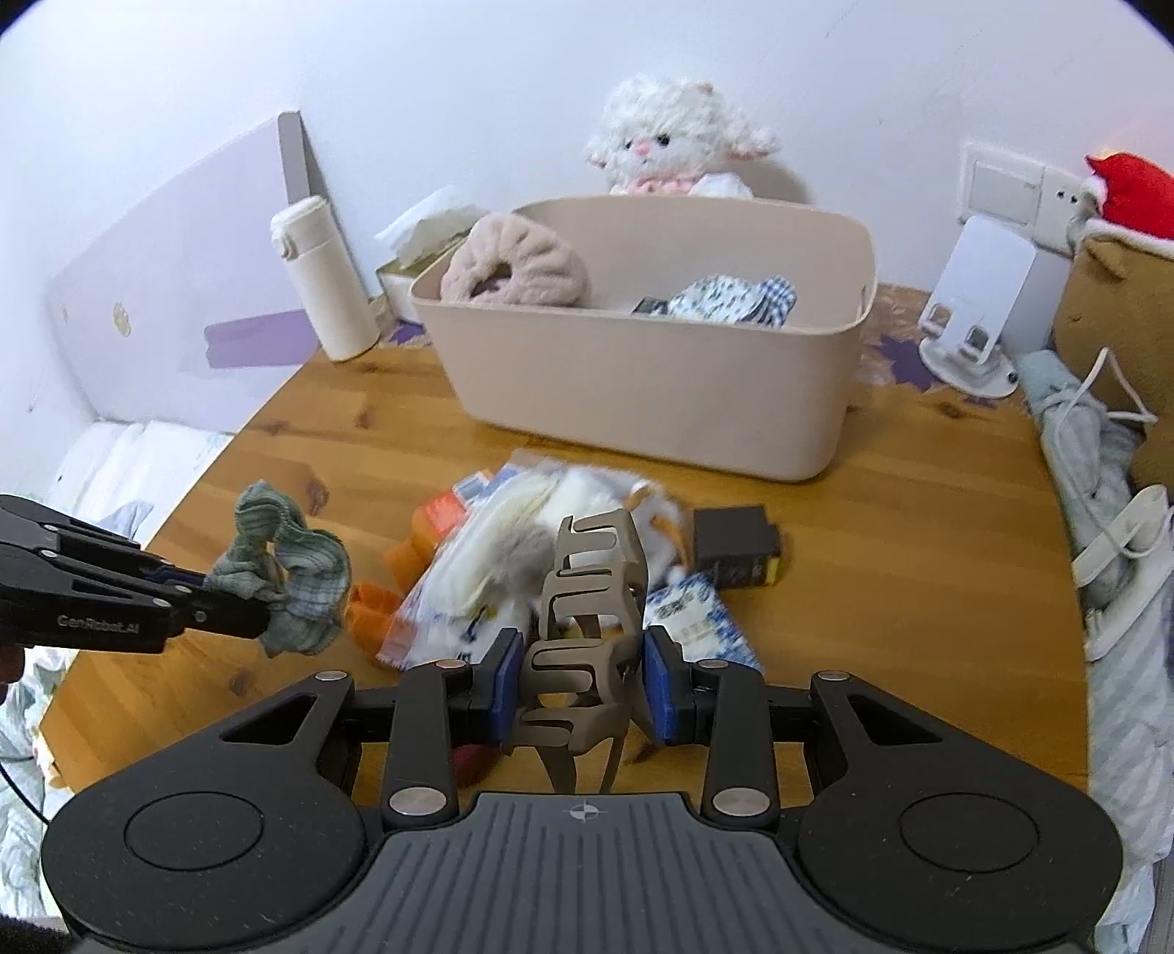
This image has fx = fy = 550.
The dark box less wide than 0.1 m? Yes.
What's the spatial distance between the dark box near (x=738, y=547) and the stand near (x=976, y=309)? 0.277 m.
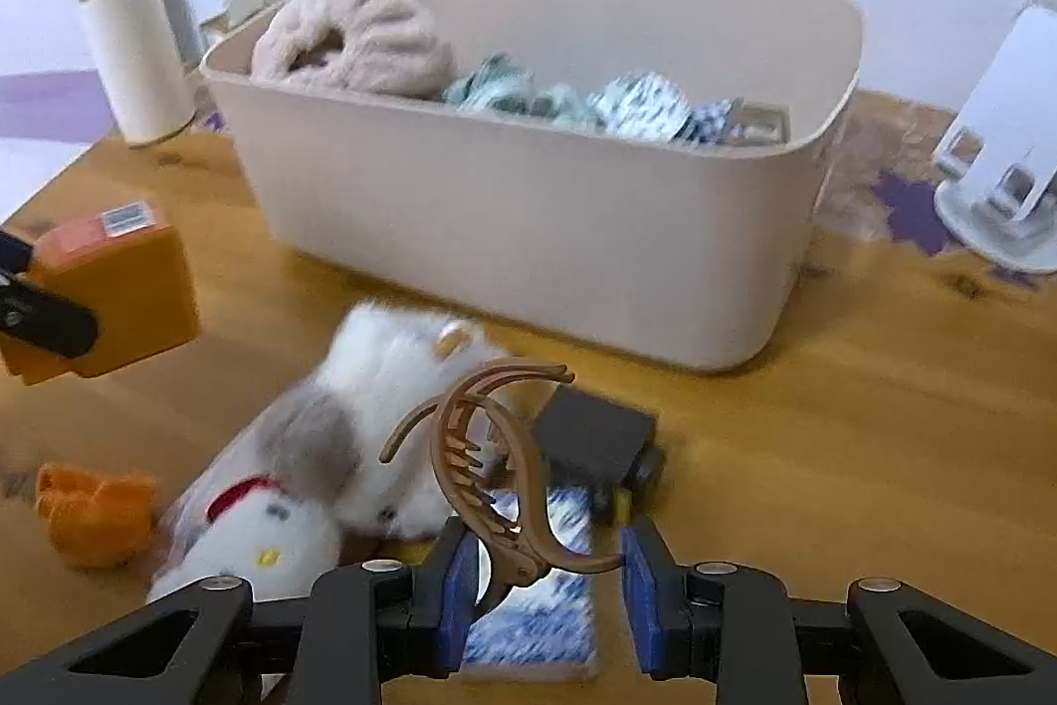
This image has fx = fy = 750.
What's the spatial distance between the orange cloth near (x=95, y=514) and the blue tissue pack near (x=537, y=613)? 0.170 m.
